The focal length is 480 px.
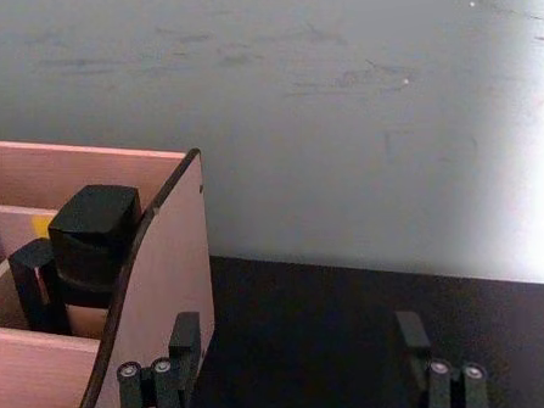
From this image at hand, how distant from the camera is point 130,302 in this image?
7.79 inches

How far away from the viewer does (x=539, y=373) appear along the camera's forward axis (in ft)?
1.00

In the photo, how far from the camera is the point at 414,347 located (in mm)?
146

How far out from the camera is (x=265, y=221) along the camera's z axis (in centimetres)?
40.2

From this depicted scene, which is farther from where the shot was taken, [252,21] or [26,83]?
[26,83]

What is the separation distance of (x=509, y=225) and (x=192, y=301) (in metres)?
0.25

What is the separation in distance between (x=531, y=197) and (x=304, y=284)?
182 mm

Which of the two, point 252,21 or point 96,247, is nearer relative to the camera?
point 96,247

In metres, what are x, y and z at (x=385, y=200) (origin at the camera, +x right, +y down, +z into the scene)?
(0.088, -0.003, 0.375)

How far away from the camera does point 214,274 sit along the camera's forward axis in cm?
38.9

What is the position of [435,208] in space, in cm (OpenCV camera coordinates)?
(12.7, 0.4, 37.2)

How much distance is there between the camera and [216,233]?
0.41 metres

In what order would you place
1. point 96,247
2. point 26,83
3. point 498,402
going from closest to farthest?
point 96,247
point 498,402
point 26,83

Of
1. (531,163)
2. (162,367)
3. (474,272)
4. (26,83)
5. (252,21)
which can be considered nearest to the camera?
(162,367)

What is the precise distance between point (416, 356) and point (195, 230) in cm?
16.1

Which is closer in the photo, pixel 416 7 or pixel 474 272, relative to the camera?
pixel 416 7

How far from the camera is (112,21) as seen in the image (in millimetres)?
333

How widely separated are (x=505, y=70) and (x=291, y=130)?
0.15 metres

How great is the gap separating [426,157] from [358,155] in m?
0.05

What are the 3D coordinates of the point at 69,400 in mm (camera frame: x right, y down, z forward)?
(-86, 83, 208)

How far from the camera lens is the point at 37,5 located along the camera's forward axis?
0.33 metres

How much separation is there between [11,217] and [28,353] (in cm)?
7.7

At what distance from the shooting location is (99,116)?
374 millimetres
